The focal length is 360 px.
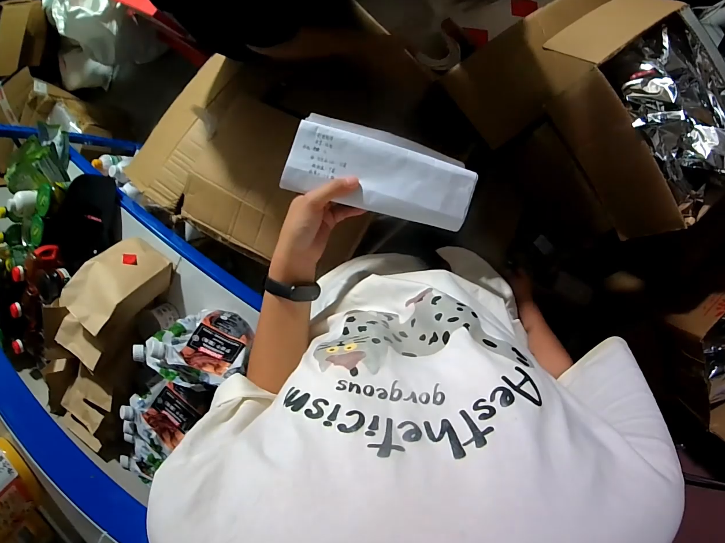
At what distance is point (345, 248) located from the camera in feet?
2.433

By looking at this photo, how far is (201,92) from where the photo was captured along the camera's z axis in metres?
0.844

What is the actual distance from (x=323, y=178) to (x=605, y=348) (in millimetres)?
375

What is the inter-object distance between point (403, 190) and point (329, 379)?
22.5 cm

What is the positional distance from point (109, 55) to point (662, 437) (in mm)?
1802

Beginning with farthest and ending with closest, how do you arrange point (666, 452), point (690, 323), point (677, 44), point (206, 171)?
point (206, 171) > point (690, 323) > point (677, 44) > point (666, 452)

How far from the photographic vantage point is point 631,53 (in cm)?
42.5

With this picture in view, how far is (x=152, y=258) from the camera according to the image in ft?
2.178

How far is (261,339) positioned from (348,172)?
8.57 inches

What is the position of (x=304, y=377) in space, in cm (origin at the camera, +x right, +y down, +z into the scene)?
(-4.7, 8.4, 27.1)

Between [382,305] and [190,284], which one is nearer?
[382,305]

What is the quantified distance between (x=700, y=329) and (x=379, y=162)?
705 millimetres

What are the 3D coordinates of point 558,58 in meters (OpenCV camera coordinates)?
(0.466, -0.522, 0.650)

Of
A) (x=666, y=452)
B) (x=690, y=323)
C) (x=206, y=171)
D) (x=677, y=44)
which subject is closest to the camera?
(x=666, y=452)

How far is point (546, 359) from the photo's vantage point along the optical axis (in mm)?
434

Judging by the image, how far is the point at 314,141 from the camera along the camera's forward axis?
379mm

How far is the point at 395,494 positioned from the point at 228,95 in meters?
0.936

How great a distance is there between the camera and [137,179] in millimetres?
823

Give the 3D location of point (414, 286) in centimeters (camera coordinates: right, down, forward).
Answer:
(5.5, 1.6, 37.6)

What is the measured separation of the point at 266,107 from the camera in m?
0.775

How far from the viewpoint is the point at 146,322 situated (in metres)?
0.668

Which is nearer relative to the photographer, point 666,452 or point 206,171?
point 666,452
